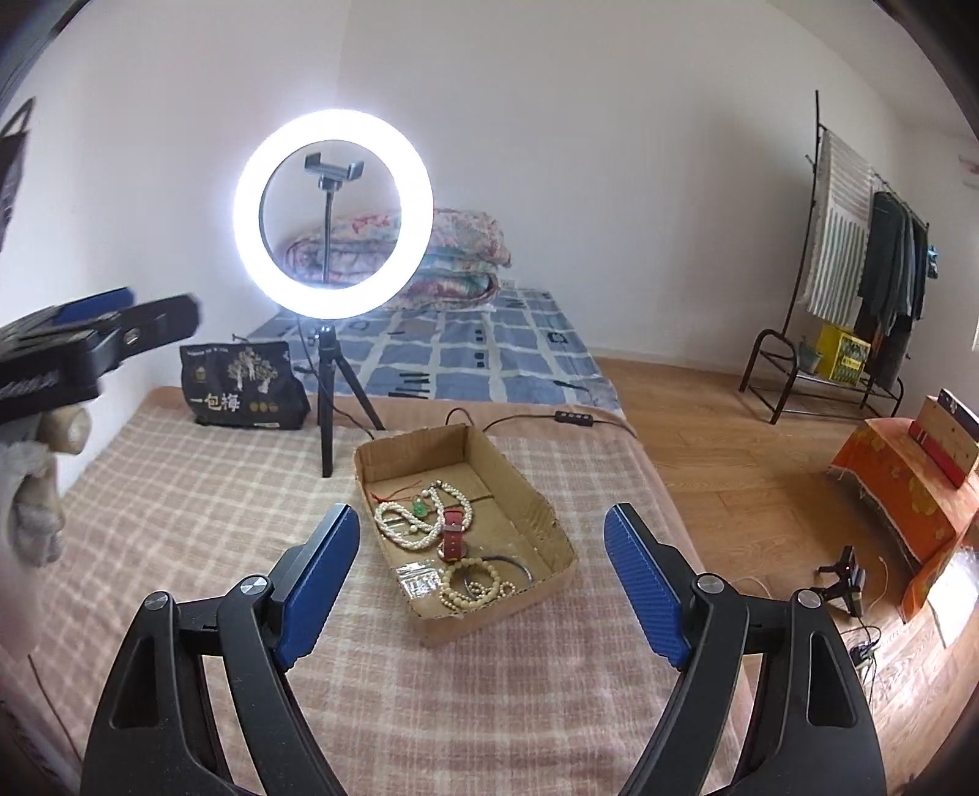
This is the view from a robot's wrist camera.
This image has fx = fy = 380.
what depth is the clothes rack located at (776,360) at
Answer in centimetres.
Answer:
143.1 centimetres
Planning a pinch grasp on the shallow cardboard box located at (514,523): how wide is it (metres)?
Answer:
0.183 metres
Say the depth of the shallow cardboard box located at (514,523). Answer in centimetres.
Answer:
43.5 centimetres
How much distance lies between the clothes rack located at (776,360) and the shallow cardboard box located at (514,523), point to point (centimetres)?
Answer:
176.8 centimetres
